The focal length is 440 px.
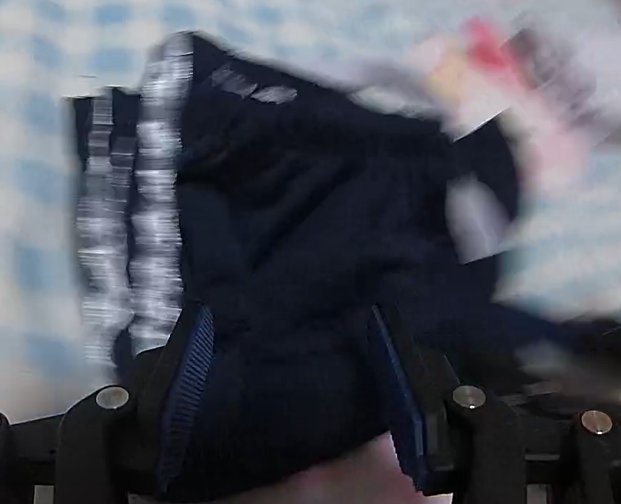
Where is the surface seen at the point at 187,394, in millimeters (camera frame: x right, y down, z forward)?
(-25, 30, 87)

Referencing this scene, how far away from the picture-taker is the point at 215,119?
0.133 metres

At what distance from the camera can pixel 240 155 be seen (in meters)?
0.136

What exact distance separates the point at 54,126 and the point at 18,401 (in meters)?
0.088

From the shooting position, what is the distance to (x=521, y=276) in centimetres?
20.9

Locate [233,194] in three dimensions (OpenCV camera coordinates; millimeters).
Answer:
(-24, -18, 138)

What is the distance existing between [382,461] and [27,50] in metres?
0.190

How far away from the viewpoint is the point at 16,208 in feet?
0.354

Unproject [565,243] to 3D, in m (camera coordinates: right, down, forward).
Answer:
(0.154, -0.001, 0.238)

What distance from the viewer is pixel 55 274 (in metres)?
0.108

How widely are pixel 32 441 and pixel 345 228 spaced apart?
4.33 inches

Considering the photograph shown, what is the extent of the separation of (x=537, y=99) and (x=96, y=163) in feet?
1.213

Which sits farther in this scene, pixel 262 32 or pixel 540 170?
pixel 540 170

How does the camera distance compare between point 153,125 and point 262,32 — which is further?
point 262,32

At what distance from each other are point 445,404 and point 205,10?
189 mm

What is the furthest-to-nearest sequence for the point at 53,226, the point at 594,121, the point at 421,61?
1. the point at 594,121
2. the point at 421,61
3. the point at 53,226

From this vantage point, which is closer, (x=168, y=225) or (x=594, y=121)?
(x=168, y=225)

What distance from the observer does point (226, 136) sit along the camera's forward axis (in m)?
0.133

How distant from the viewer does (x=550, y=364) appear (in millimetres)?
148

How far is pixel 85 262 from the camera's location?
0.374ft

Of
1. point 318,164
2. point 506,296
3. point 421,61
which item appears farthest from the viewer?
point 421,61

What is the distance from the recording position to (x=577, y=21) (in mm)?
514

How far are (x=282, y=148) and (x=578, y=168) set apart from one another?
29.2 centimetres
